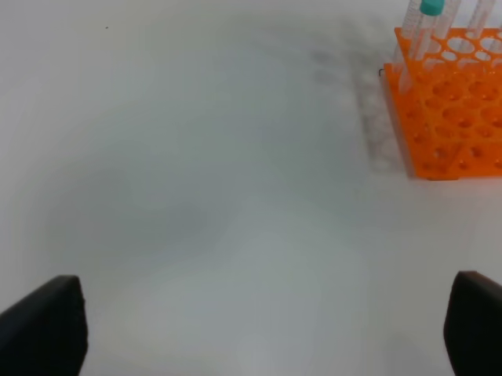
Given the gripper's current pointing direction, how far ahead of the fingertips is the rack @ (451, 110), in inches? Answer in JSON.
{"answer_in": 14.6}
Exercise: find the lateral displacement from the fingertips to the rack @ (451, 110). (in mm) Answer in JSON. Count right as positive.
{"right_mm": 195}
